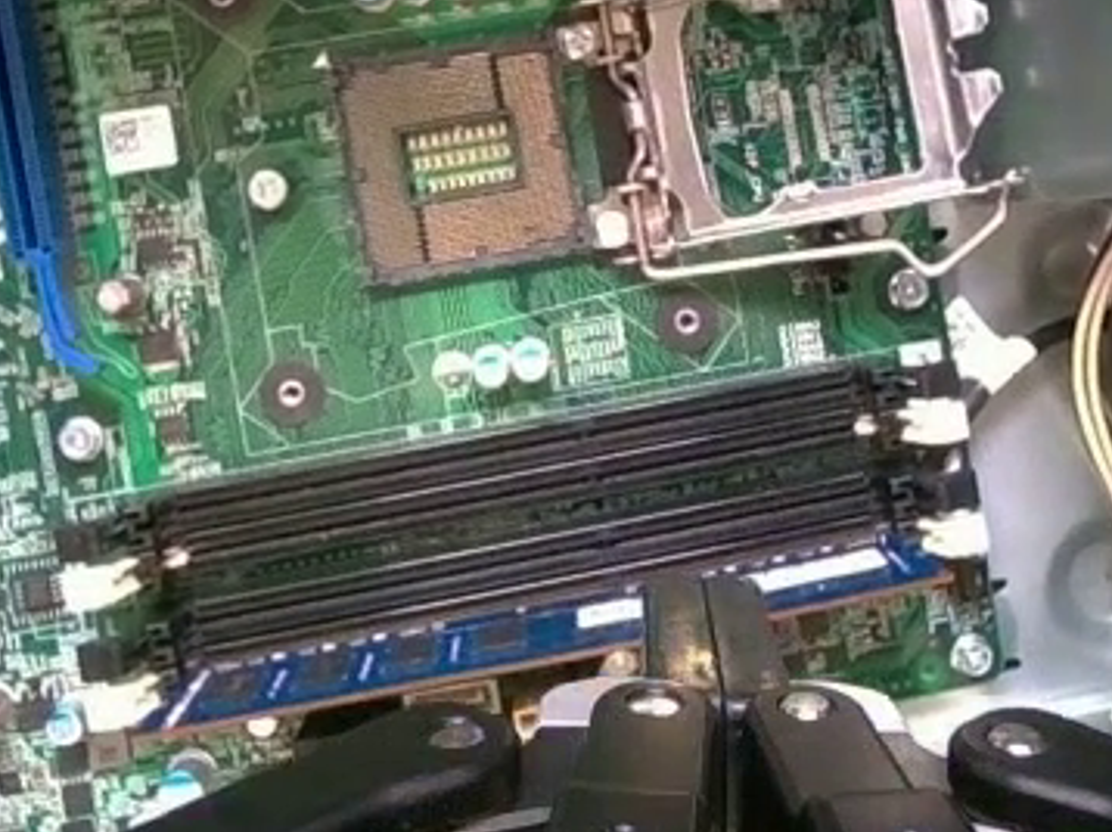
Quick one: is the open CPU socket located at (458,144) under 80 mm wide? -> Yes
Give me the depth of the ram located at (523,644). Answer in mm. -> Maybe 209 mm.
Determine the distance from the open CPU socket located at (458,144) to the ram located at (523,644). Answer in mm. -> Roughly 91 mm in a straight line.
